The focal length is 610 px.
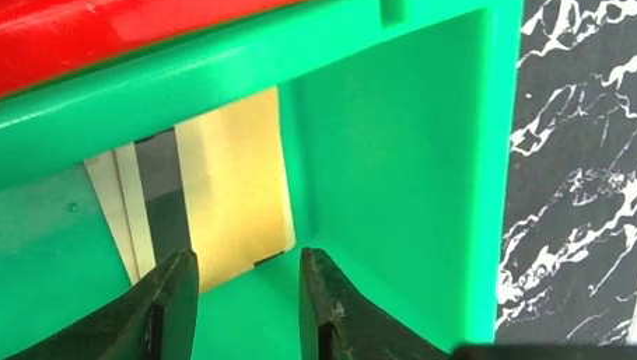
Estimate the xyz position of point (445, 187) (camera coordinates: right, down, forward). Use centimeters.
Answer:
(3.2, 0.2, 15.5)

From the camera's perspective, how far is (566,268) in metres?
0.368

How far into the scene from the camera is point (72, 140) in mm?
84

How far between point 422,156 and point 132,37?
0.091 meters

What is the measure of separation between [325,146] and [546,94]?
140 mm

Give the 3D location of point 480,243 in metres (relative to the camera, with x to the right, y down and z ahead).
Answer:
(0.041, 0.016, 0.157)

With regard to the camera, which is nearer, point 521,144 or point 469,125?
point 469,125

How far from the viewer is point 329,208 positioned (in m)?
0.211

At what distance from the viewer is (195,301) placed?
157mm

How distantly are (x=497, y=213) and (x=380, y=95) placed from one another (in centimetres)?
4.3

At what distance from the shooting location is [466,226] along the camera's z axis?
0.154 meters

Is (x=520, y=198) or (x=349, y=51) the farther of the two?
(x=520, y=198)

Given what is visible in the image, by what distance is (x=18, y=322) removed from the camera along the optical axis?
6.80 inches

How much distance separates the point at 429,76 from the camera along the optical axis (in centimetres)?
14.4

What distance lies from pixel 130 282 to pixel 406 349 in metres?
0.129

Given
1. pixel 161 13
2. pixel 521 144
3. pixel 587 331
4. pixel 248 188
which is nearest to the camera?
pixel 161 13

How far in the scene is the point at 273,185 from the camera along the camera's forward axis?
8.14 inches

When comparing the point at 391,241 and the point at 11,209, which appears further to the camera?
the point at 391,241

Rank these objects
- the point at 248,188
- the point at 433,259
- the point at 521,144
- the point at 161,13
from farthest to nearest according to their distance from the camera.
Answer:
the point at 521,144, the point at 248,188, the point at 433,259, the point at 161,13

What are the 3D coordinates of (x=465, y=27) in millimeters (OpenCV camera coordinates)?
(30, -32, 129)

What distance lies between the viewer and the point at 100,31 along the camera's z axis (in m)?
0.083

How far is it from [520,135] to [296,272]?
0.444 ft
